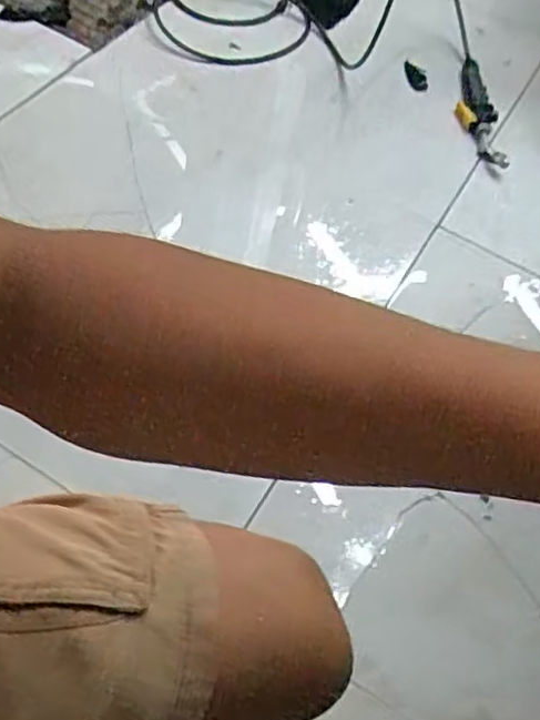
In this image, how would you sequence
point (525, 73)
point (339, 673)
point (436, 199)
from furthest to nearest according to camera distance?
point (525, 73) > point (436, 199) > point (339, 673)

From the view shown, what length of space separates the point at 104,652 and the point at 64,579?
0.04 m

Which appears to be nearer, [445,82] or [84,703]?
[84,703]

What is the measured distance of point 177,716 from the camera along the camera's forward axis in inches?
13.97

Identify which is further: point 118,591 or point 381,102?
point 381,102

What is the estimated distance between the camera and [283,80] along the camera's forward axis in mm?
1142

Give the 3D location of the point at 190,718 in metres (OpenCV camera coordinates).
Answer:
(-0.041, 0.180, 0.360)

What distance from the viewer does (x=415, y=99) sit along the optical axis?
118.7 cm

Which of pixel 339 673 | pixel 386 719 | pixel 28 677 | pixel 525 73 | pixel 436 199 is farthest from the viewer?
pixel 525 73

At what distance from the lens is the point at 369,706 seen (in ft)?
2.14

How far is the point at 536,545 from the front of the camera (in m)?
0.76

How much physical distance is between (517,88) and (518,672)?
995 mm

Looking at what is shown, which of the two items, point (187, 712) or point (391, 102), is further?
point (391, 102)

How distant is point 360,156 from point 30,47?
0.56m

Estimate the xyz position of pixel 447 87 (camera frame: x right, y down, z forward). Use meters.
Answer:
(0.292, -0.452, 1.188)

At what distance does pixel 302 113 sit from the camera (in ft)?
3.83

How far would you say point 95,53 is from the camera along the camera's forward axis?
1.13 meters

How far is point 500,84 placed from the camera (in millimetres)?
1285

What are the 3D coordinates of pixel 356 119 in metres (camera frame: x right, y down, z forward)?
(0.142, -0.398, 1.180)

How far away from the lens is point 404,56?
121.9 cm

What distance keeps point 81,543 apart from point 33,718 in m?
0.08

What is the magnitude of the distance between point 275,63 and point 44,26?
0.37 metres

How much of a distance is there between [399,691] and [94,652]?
1.365 feet
